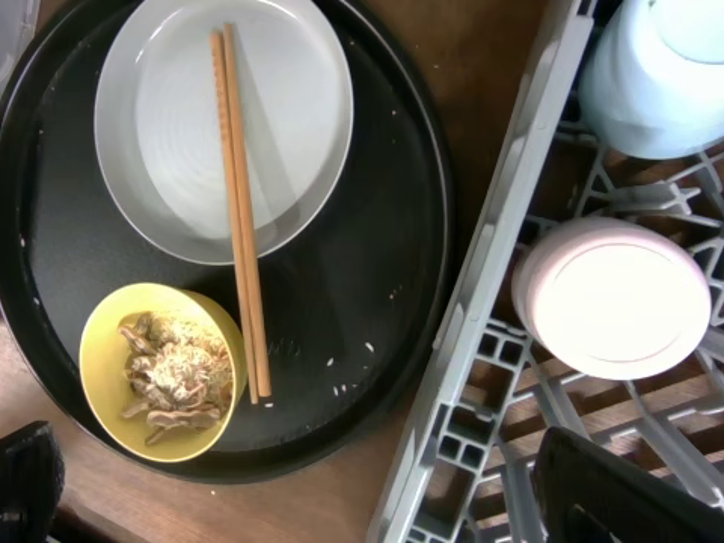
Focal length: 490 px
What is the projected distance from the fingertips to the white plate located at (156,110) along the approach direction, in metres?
About 0.293 metres
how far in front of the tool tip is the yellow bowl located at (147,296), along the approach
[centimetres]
About 22.2 centimetres
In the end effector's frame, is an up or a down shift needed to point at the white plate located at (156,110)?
Up
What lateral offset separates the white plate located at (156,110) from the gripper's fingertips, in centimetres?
Left by 9.9 centimetres
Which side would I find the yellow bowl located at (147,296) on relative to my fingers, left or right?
Left
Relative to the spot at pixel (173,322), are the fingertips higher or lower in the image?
Lower
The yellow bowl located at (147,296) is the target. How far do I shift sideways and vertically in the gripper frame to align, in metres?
Left by 0.099 metres, down by 0.082 metres
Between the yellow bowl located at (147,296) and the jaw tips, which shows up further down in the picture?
The jaw tips
